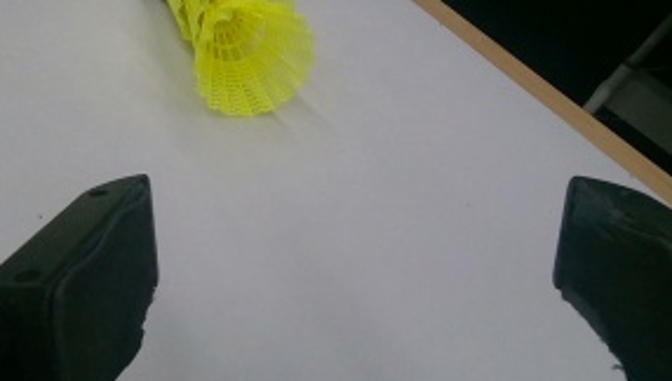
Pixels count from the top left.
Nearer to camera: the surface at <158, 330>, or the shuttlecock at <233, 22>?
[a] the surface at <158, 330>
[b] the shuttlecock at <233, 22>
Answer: [a]
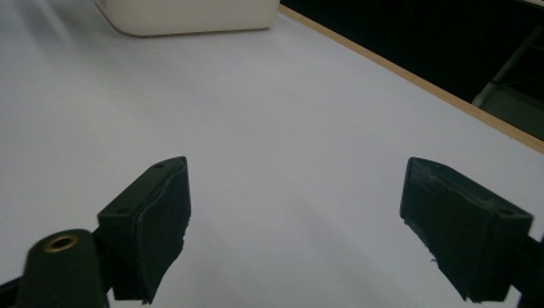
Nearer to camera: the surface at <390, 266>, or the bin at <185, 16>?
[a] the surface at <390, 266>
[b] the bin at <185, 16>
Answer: [a]
